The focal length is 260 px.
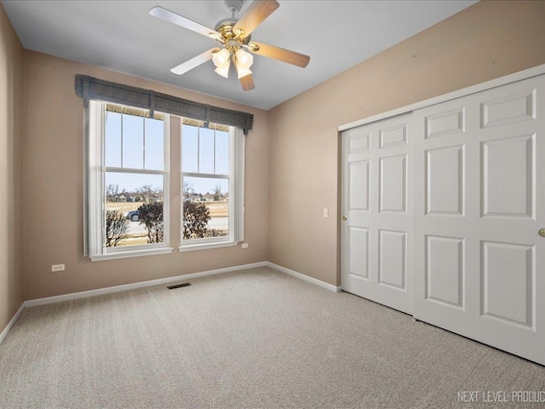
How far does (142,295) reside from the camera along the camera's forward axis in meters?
3.27

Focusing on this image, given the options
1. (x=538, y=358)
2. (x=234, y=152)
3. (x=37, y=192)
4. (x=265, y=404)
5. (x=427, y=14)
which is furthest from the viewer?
(x=234, y=152)

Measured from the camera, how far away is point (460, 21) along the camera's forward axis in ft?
7.80

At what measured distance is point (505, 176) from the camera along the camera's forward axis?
216 centimetres

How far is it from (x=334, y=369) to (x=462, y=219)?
5.60 feet

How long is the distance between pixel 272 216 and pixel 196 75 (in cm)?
253

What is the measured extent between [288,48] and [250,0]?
0.76 meters

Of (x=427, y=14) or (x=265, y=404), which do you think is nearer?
(x=265, y=404)

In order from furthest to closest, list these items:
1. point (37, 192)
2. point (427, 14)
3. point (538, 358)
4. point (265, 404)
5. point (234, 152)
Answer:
point (234, 152), point (37, 192), point (427, 14), point (538, 358), point (265, 404)

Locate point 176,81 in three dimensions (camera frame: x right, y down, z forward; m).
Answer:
(-1.34, -1.71, 3.59)

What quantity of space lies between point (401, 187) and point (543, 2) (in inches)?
66.1

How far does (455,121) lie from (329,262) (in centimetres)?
215

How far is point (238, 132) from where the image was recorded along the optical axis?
4.43 m

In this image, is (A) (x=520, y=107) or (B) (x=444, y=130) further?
(B) (x=444, y=130)

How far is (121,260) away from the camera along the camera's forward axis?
340 centimetres

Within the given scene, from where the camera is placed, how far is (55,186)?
295cm

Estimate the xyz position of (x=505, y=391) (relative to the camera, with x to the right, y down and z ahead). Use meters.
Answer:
(1.49, 1.20, 1.75)

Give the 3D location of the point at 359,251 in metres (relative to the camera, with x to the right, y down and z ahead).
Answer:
(1.09, 0.59, 3.36)

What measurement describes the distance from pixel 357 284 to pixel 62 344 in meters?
3.09

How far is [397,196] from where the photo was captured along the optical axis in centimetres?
295

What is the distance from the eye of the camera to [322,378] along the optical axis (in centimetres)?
181

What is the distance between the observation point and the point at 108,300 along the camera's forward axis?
120 inches

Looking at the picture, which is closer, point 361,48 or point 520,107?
point 520,107
